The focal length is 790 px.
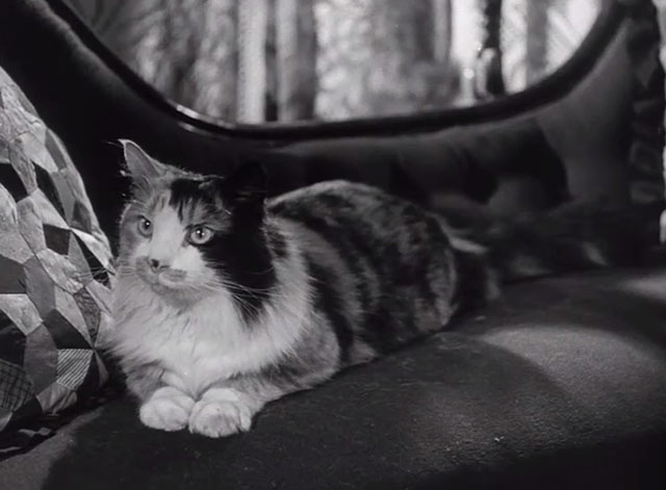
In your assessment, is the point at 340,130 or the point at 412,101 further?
the point at 412,101

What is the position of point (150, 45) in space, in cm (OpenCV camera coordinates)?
(-61, -66, 263)

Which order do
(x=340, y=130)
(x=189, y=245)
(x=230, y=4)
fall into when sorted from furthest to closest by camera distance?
(x=230, y=4)
(x=340, y=130)
(x=189, y=245)

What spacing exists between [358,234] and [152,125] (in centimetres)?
35

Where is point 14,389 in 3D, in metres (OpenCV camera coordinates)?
(-0.29, 0.13, 0.73)

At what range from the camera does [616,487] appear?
93 cm

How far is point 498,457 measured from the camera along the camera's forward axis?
839mm

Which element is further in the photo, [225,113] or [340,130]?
[225,113]

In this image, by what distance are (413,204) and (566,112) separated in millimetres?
538

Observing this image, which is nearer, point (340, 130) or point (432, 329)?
point (432, 329)

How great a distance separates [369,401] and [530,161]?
903 mm

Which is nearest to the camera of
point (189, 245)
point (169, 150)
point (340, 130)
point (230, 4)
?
point (189, 245)

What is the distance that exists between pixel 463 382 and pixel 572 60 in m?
1.09

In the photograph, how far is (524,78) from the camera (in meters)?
3.07

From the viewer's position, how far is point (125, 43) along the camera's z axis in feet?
8.25

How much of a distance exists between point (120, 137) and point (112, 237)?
18cm

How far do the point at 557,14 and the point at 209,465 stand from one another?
270 cm

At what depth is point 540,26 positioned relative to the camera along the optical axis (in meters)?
3.04

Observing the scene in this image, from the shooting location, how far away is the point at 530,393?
941 mm

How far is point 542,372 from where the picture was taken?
990mm

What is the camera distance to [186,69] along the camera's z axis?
2.75m

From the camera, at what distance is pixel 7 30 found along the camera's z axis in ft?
3.53

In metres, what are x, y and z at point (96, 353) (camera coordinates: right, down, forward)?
(-0.26, 0.12, 0.88)
